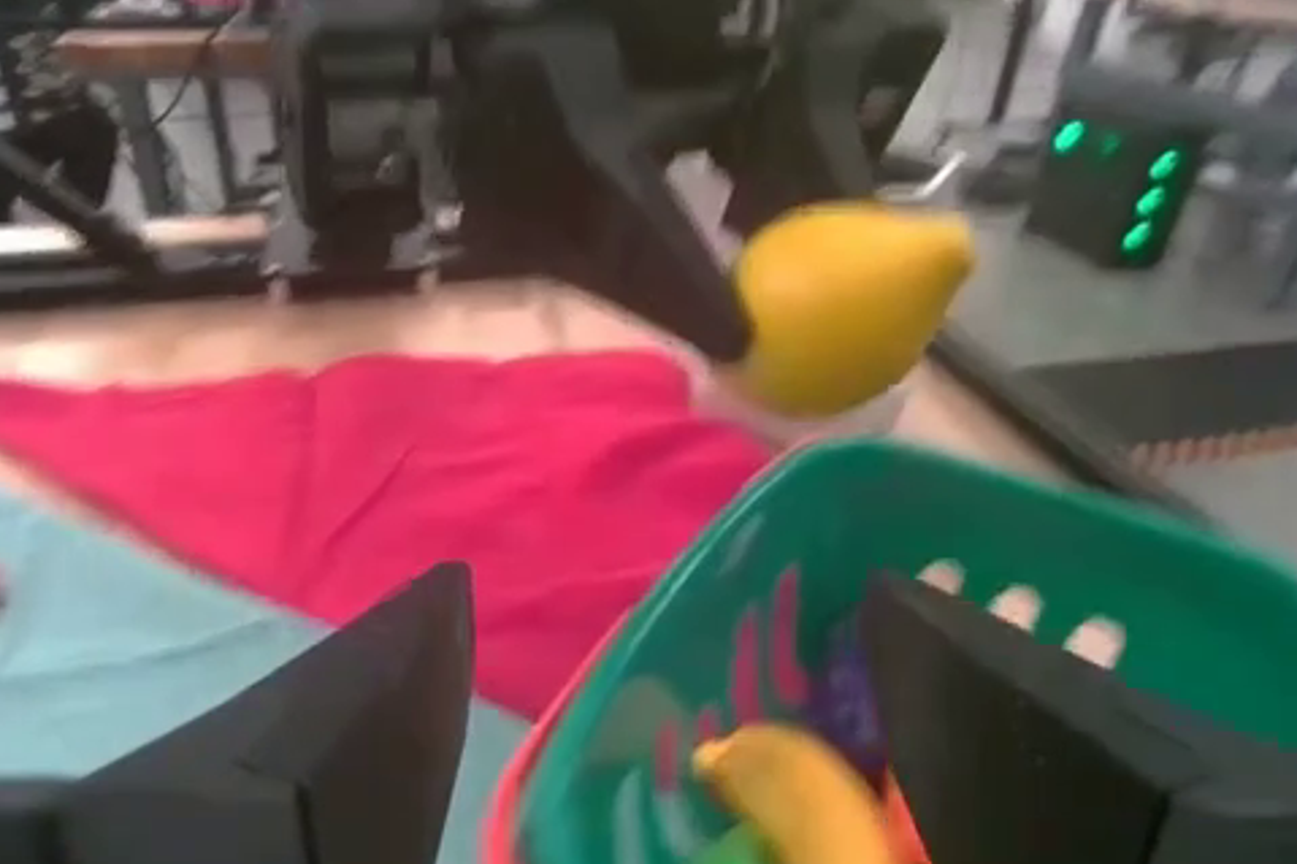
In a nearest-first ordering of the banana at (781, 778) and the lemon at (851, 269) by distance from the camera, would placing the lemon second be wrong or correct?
wrong
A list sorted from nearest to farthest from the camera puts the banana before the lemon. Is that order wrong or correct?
wrong
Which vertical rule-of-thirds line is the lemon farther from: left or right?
left
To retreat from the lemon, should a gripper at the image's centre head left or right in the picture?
left
